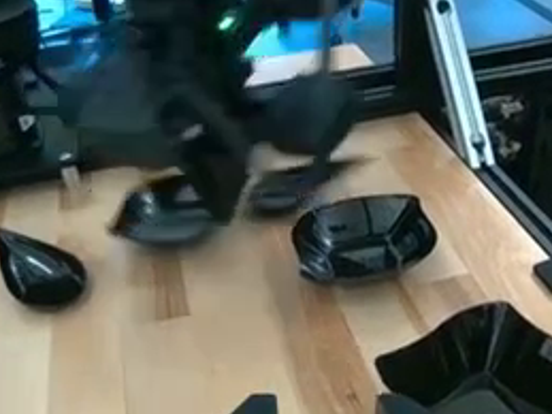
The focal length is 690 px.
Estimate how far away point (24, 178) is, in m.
0.569
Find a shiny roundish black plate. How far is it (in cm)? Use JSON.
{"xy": [363, 237], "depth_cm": 43.8}
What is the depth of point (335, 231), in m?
0.443
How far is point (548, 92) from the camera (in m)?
0.624
